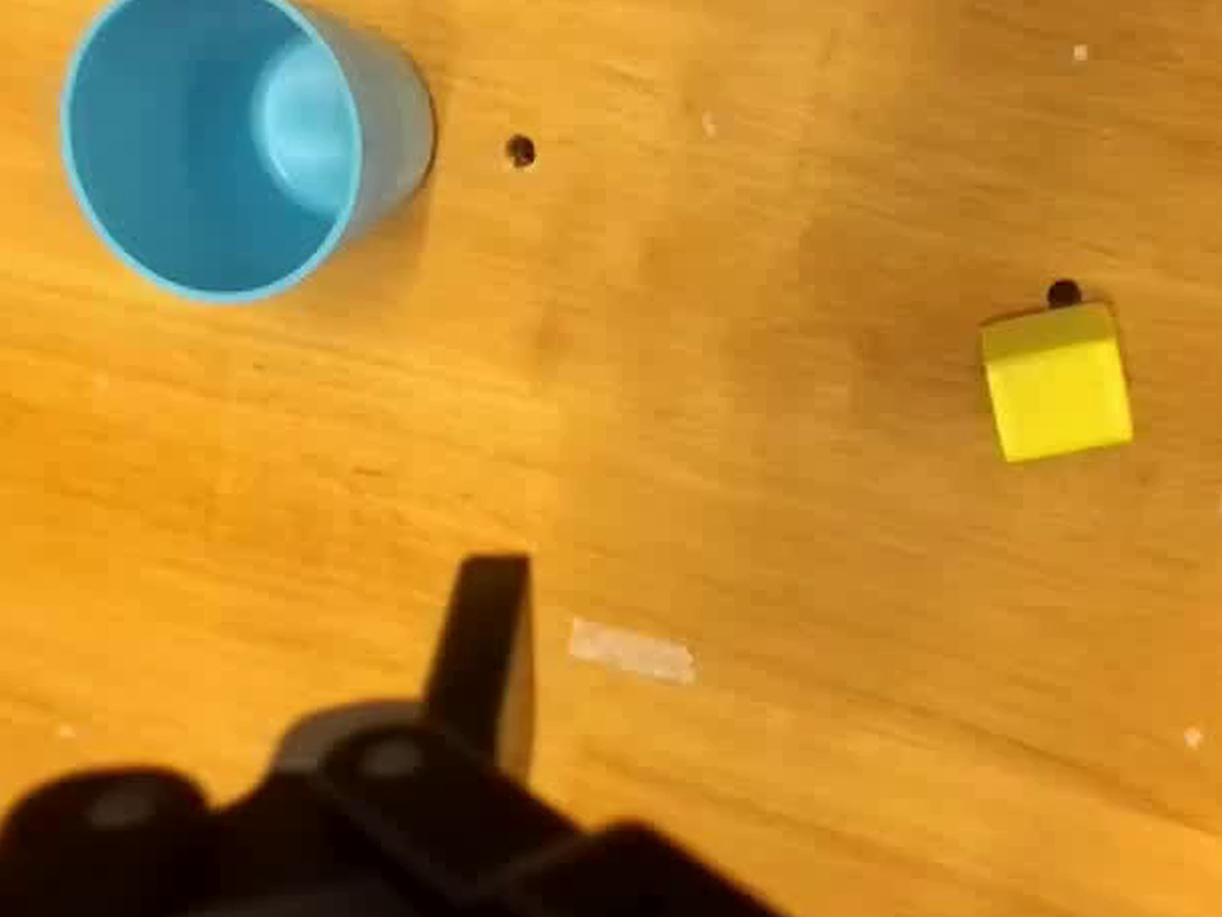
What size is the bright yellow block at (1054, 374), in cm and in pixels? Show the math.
Actual size: about 3.7 cm
Endpoints: (1043, 311), (1069, 452)
Size in the image = sqrt((1069 - 1043)^2 + (452 - 311)^2) = 143 px
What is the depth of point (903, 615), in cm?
44.1
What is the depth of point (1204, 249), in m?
0.395
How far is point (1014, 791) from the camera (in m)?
0.449
